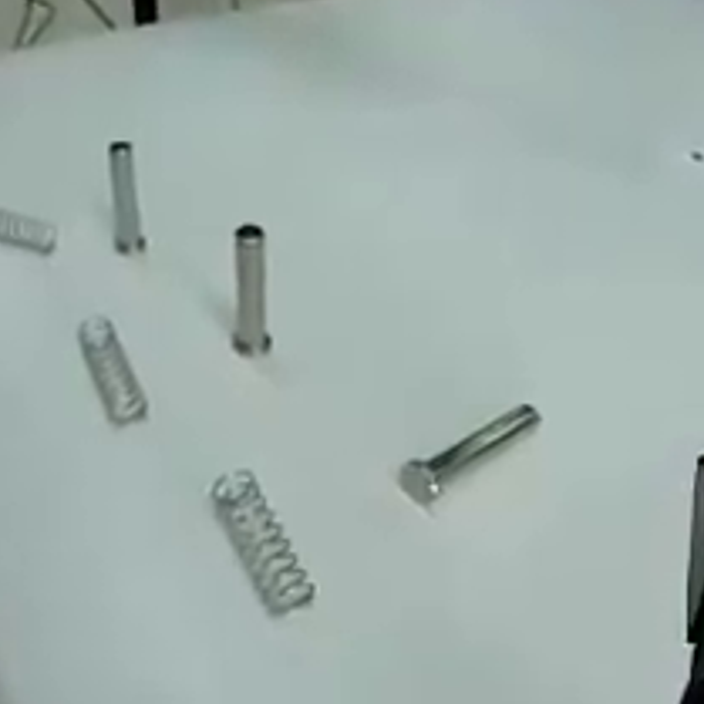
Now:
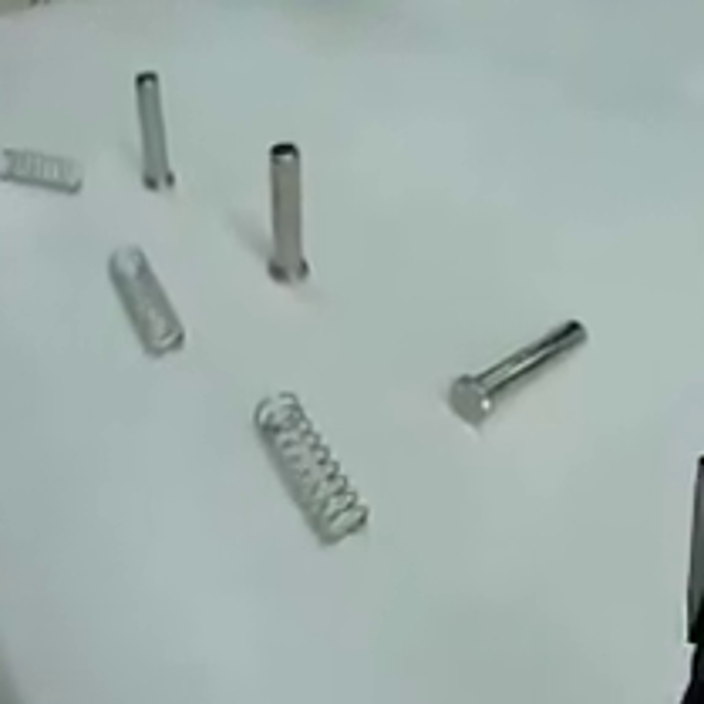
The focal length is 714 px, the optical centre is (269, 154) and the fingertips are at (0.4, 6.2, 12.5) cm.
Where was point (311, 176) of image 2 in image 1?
[276, 254]
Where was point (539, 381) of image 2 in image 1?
[491, 465]
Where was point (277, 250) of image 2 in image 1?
[241, 326]
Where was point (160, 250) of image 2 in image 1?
[127, 320]
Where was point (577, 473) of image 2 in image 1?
[523, 554]
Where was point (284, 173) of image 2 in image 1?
[249, 255]
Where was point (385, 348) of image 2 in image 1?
[345, 423]
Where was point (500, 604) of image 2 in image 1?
[440, 679]
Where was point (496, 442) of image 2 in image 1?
[447, 524]
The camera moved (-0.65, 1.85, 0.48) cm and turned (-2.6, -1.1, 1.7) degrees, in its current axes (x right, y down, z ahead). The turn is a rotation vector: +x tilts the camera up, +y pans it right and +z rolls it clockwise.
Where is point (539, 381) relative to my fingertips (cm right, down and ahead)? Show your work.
In image 1: (491, 465)
Lens distortion: too large to triangulate
Depth ~ 23.2 cm
Right of the camera ~ 9.6 cm
Down from the camera ~ 8.1 cm
Offset = (right, down, depth) - fingertips = (9.6, 8.1, 23.2) - (0.4, 6.2, 12.5) = (9.2, 1.9, 10.7) cm
Between the fingers? no
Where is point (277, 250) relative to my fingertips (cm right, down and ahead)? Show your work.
In image 1: (241, 326)
Lens distortion: small
Corrected for the turn = (241, 326) rotated by (2.6, 1.1, -1.7) degrees = (260, 293)
Parallax in y = 293 - 250 = 43 px
Pixels from centre = 293 - 154 = 139 px
Depth = (focal length * move down - pixels from centre * move ahead) / parallax = (714 * 1.85 - 139 * 0.48) / 43 = (1320.9 - 66.72) / 43 = 1254.18 / 43 = 29.2 cm
Right of the camera = (x - centre x) * depth / focal length = (277 - 269) * 29.2 / 714 = 0.3 cm
Down from the camera = (y - centre y) * depth / focal length = (250 - 154) * 29.2 / 714 = 3.9 cm
Offset = (right, down, depth) - fingertips = (0.3, 3.9, 29.2) - (0.4, 6.2, 12.5) = (-0.1, -2.3, 16.7) cm
Between the fingers? no
